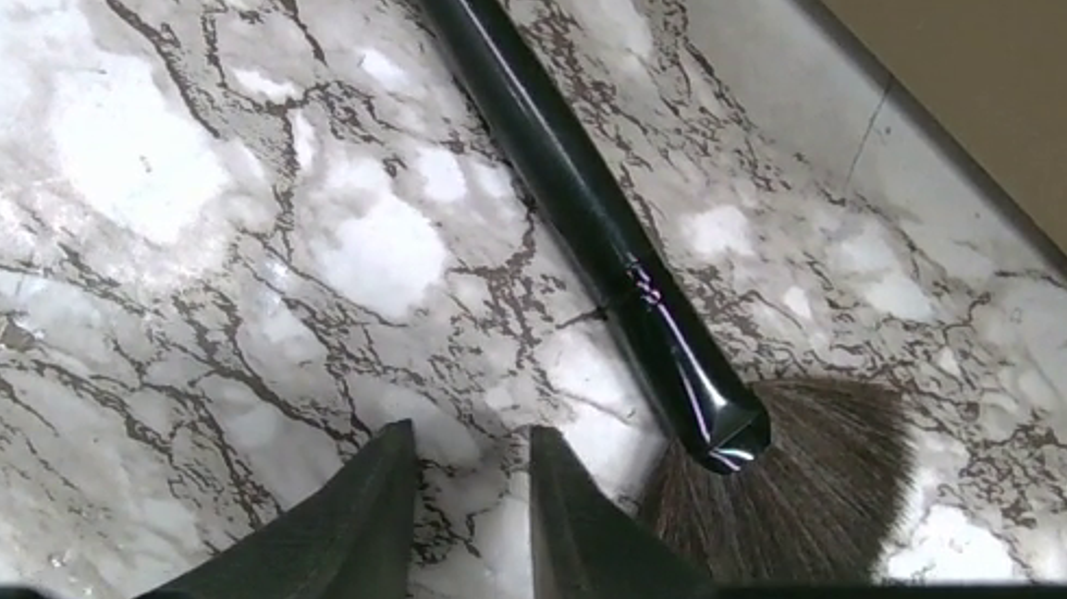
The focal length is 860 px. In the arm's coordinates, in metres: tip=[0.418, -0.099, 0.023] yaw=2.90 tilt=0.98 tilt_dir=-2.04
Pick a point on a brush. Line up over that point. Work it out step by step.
Brush: pixel (785, 478)
Spot straight below the gripper: (456, 442)
Offset right in the image ≈ 0.067 m
Offset up in the image ≈ -0.008 m
Image right, in the arm's axes = (cos(yaw), sin(yaw)) = (cos(2.90), sin(2.90)) = (-0.971, 0.239)
Image up, in the arm's axes = (-sin(yaw), cos(yaw)) = (-0.239, -0.971)
Move = offset right * image right + offset up * image up = 0.067 * (-0.971, 0.239) + (-0.008) * (-0.239, -0.971) = (-0.063, 0.024) m
New position = tip + move = (0.418, -0.099) + (-0.063, 0.024) = (0.355, -0.075) m
Distance to move = sqrt((-0.063)^2 + 0.024^2) = 0.067 m
Lined up before moving (within 0.02 m)? 0.067 >= 0.02, so no
